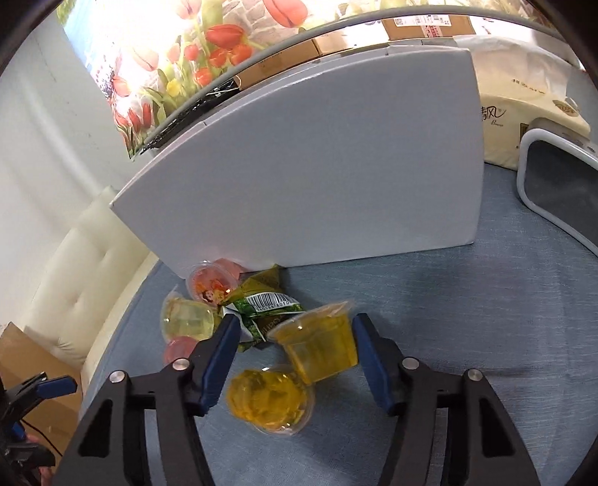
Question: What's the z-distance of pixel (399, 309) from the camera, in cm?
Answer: 12.3 centimeters

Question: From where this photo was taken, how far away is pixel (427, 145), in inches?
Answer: 3.5 inches

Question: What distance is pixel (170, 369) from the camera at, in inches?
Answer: 2.6 inches

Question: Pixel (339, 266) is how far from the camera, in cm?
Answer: 16.3 centimeters

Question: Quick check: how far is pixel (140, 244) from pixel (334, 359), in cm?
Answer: 129.0 centimeters

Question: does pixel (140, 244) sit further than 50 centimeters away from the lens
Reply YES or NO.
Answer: YES

